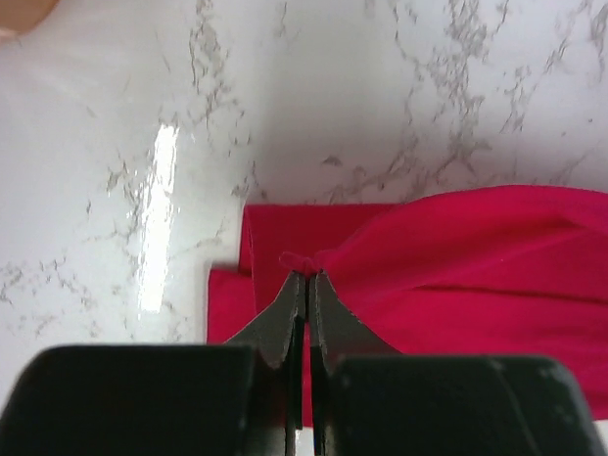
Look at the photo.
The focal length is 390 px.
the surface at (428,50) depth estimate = 23.7 cm
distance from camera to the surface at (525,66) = 25.2 cm
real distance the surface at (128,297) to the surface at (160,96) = 12.7 cm
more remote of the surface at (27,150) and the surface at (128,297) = the surface at (128,297)
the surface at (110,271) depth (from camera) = 24.0 cm
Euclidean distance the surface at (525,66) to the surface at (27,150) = 31.1 cm
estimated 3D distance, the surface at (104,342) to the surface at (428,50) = 28.0 cm
